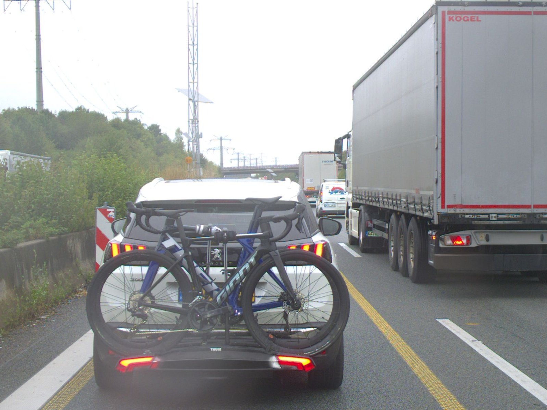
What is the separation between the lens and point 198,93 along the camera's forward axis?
6382 cm

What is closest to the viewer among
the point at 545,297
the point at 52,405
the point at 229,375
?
the point at 229,375

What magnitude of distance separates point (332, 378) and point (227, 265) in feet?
3.41

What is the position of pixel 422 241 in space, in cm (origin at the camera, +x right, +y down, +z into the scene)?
(233, 56, 1833)

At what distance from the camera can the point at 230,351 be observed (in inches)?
282

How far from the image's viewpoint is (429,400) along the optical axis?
8.42 metres

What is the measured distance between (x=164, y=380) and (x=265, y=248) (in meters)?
1.02

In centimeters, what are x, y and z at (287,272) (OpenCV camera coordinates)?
(8, 42, 728)

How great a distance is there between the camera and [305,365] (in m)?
7.17

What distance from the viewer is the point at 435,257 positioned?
691 inches

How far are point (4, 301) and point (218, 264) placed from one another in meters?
5.15

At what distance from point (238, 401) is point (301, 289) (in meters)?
1.06

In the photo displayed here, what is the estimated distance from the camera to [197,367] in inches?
282

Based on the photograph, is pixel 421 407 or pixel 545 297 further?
pixel 545 297

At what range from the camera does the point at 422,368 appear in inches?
389

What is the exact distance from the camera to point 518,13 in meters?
15.0

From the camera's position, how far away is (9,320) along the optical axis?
38.6 feet

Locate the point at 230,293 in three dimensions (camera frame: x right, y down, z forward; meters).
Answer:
(-0.26, 0.52, 6.99)

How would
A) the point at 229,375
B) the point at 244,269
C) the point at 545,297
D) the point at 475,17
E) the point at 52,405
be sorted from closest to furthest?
the point at 229,375 → the point at 244,269 → the point at 52,405 → the point at 545,297 → the point at 475,17

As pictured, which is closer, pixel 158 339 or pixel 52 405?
pixel 158 339

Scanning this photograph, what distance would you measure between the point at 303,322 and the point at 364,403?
1.17 metres

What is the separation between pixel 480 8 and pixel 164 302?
8.51m

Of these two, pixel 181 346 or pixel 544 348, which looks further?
pixel 544 348
